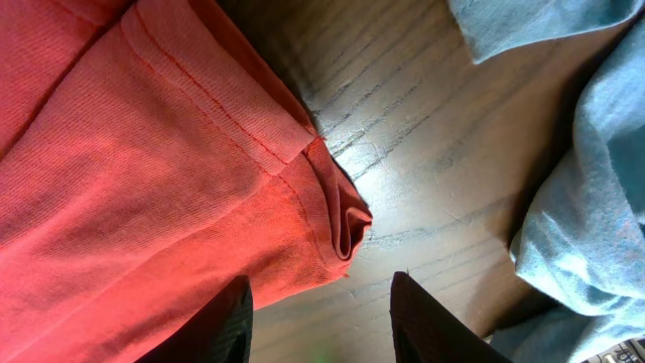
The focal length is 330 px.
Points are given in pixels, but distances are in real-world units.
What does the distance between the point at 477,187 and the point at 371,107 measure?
66 mm

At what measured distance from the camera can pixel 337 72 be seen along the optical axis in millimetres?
105

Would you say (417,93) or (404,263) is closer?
(417,93)

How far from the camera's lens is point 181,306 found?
158 mm

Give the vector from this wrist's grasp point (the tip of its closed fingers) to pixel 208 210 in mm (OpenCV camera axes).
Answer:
(-40, -24, 22)

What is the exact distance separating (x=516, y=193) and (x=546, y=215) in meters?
0.018

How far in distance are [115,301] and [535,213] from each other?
0.637ft

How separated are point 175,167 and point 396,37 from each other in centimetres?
8.2

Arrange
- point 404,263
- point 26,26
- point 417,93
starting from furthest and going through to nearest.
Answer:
point 404,263 > point 417,93 > point 26,26

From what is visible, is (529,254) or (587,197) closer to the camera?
(587,197)

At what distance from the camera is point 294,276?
0.486ft

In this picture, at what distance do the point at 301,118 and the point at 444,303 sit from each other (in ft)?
0.512

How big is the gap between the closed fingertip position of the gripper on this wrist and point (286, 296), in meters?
0.066

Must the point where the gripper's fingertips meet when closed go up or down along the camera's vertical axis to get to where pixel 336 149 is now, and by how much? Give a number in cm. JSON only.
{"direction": "up", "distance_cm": 4.6}

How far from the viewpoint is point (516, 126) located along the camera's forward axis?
0.128 m

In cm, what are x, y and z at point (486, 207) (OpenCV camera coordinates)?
(7.9, 1.3, 15.4)

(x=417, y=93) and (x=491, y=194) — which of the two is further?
(x=491, y=194)

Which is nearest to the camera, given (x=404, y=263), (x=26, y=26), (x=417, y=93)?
(x=26, y=26)

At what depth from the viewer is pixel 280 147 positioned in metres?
0.106

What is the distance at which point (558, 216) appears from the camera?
13.0 cm

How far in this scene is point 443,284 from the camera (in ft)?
0.613

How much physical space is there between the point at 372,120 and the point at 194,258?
9.4 cm

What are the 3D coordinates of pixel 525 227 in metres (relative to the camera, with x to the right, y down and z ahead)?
(0.094, 0.022, 0.148)

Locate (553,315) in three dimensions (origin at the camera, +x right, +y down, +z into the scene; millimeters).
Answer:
(147, 85, 203)

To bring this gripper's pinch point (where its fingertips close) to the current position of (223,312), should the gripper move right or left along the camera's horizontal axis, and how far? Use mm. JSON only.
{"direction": "left", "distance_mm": 21}

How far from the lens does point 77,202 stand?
108mm

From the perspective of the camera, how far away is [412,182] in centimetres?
13.7
